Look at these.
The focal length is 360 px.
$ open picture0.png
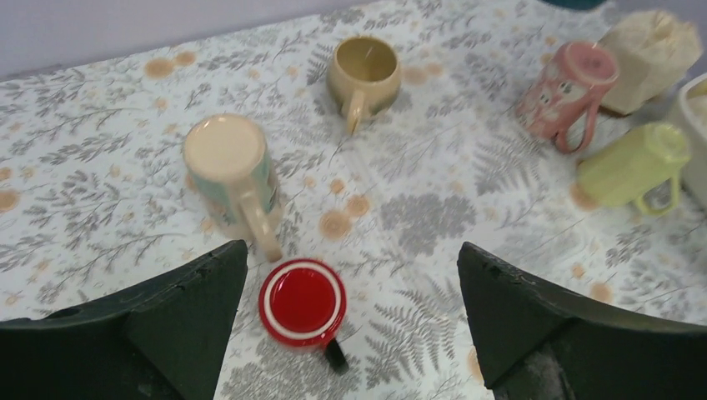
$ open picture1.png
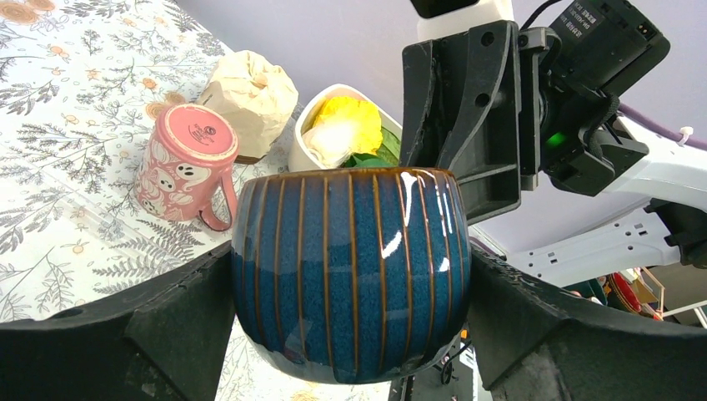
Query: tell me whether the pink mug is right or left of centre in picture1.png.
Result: Left
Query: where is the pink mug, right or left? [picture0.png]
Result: Right
